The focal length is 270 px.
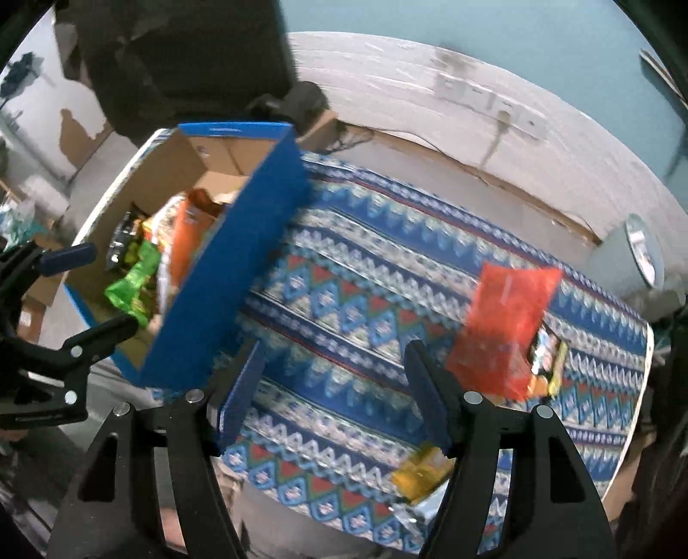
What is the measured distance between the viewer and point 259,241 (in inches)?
11.35

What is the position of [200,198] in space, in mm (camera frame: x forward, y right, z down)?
(189, -107, -65)

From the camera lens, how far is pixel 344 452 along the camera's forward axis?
231 millimetres

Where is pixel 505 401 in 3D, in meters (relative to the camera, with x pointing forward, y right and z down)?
(0.233, 0.197, 0.141)

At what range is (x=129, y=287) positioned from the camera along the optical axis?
10.74 inches

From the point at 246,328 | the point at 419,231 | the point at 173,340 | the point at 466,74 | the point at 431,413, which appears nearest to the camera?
the point at 431,413

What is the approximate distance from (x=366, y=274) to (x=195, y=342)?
19.6 centimetres

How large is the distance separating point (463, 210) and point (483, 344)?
16.7 centimetres

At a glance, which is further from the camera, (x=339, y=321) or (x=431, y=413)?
(x=339, y=321)

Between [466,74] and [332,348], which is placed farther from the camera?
[466,74]

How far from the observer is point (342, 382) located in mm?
261

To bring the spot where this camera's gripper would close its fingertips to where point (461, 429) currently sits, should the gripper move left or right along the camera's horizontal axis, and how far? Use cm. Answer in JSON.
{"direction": "right", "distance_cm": 3.7}

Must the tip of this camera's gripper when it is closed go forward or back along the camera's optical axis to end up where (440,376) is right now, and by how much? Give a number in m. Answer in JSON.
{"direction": "back", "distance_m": 0.045}

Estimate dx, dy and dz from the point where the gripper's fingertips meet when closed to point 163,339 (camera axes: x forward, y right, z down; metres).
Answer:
(0.056, -0.143, 0.015)

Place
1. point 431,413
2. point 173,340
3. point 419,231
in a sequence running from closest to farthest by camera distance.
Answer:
point 431,413 → point 173,340 → point 419,231

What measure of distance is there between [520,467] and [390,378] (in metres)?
0.22

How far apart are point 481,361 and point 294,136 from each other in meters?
0.31

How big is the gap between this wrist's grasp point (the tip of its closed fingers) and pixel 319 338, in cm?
14.9

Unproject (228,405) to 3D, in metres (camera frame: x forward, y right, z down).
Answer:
(0.073, -0.033, 0.040)

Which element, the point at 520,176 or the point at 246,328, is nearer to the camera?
the point at 246,328

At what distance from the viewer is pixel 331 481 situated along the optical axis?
0.21 m

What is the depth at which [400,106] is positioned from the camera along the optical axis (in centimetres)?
71.4

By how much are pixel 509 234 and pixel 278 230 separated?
0.29 metres

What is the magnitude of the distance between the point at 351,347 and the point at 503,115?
0.75m

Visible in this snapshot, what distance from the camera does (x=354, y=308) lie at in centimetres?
28.6

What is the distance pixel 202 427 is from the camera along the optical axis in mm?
63

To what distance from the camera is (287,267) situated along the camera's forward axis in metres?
0.30
